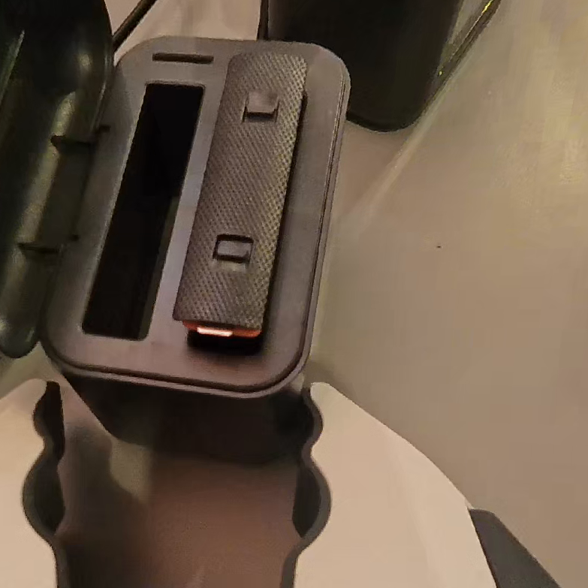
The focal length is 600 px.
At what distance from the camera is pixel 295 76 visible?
0.417 ft

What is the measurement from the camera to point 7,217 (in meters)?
0.103

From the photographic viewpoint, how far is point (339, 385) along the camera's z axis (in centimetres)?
15.2

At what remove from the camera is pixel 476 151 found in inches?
7.43

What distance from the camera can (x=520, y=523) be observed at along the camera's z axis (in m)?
0.138

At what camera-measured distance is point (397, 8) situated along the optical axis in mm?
159

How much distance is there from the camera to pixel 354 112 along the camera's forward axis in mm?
187

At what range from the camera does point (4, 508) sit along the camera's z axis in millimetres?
78
